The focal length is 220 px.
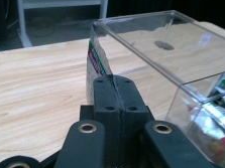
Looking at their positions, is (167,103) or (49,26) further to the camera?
(49,26)

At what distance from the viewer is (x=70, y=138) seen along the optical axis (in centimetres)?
6.6

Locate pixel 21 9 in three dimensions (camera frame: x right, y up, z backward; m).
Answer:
(-0.657, 0.540, -1.515)

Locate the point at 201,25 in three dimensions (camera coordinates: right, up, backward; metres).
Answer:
(0.134, 0.089, -0.346)

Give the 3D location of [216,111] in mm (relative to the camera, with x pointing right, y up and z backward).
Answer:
(100, -26, -223)

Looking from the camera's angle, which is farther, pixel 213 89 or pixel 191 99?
pixel 213 89

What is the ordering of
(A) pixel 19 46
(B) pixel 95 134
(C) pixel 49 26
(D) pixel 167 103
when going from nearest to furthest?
(B) pixel 95 134, (D) pixel 167 103, (A) pixel 19 46, (C) pixel 49 26

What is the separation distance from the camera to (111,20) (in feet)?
1.054

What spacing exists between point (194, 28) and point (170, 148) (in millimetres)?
330

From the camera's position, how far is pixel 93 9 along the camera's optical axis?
6.860ft

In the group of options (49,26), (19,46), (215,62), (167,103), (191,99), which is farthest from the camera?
(49,26)

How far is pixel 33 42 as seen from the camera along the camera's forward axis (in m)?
1.653

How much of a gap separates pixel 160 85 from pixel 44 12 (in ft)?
6.441

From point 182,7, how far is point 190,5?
0.046 metres

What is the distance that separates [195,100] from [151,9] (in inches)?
92.23

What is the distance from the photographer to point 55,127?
0.287 m

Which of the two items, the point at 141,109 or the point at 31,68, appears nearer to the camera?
the point at 141,109

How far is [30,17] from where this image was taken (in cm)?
190.1

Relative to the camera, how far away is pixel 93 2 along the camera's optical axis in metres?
1.814

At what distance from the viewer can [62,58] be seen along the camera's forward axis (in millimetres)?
420

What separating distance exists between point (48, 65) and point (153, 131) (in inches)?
13.80

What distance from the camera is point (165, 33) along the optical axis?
39.8cm

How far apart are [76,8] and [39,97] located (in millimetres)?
1874
